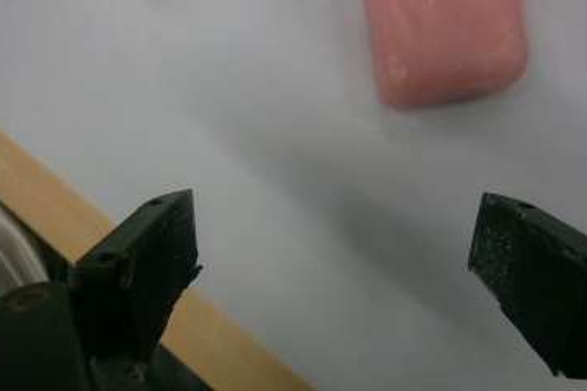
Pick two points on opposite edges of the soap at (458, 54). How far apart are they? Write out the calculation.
True size ≈ 5.4 cm
Edge pixels: (372, 54), (527, 54)
Apparent size = 527 − 372 = 155 px
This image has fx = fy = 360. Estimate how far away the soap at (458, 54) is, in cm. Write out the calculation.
Depth = focal length × true size ÷ apparent size = 360 × 5.4 ÷ 155 = 12.5 cm
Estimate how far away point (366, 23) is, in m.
0.160
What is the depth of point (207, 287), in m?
0.177
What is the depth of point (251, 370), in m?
0.176
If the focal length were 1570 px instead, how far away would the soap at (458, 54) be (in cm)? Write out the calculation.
Depth = focal length × true size ÷ apparent size = 1570 × 5.4 ÷ 155 = 54.7 cm
